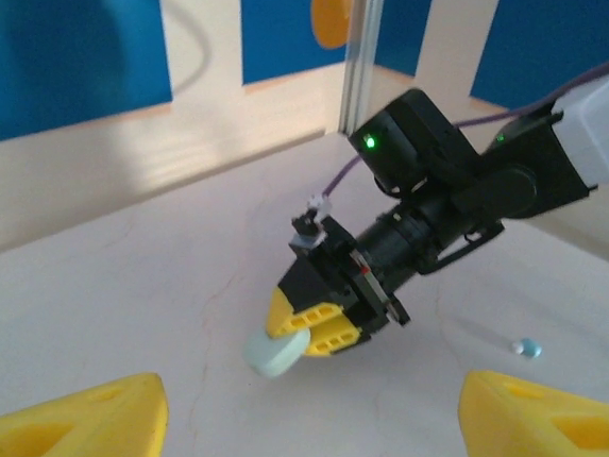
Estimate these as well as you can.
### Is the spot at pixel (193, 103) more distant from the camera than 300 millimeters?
Yes.

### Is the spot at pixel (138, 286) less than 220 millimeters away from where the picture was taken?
No.

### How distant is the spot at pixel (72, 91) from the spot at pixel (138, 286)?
Roughly 251 millimeters.

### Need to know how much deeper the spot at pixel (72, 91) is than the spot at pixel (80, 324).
Roughly 74 millimeters.

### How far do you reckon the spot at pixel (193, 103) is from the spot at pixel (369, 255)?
Roughly 431 millimeters.

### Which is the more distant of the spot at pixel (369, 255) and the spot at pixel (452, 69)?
The spot at pixel (452, 69).

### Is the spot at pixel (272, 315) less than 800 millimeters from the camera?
Yes.

